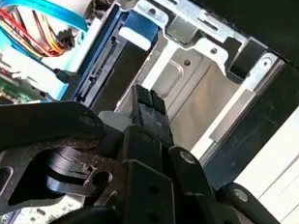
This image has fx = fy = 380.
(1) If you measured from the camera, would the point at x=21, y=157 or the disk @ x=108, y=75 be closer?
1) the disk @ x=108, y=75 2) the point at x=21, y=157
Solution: 2)
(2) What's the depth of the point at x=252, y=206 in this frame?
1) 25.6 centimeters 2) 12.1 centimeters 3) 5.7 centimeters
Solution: 2)
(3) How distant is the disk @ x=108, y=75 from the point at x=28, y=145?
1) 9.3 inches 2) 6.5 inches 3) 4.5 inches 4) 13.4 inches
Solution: 3)
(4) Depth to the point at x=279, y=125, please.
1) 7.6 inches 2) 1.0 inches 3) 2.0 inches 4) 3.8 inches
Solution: 1)
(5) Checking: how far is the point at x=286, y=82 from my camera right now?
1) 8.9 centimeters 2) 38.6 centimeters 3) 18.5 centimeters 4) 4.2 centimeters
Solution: 3)
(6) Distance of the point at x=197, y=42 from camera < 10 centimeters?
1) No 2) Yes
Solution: 1)
